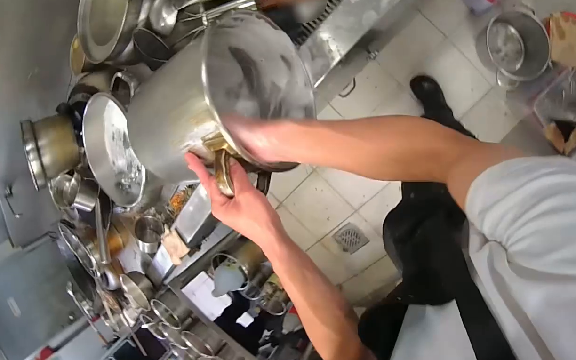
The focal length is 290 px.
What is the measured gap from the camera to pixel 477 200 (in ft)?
0.688

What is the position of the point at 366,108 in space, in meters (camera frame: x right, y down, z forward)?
(0.335, -0.307, 1.204)

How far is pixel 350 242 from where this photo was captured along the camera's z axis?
154.9 centimetres

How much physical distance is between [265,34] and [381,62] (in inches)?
31.41

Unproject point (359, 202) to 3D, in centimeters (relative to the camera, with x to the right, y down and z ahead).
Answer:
(36.5, 12.0, 145.9)

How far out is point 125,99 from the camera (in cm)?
53.5

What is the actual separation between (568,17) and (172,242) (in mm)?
1596

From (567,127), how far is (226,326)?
225.4cm

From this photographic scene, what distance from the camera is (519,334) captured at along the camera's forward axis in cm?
11.1

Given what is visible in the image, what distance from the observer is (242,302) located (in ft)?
7.182

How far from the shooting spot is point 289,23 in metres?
0.551

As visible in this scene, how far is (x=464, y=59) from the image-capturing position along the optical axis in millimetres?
1003

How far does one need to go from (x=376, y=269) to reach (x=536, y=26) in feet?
4.734

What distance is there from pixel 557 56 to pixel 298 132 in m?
1.019

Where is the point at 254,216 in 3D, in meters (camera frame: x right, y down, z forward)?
(-0.043, 0.045, 0.362)

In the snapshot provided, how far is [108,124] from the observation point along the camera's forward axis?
63.2 centimetres

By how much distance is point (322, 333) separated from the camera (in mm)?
375
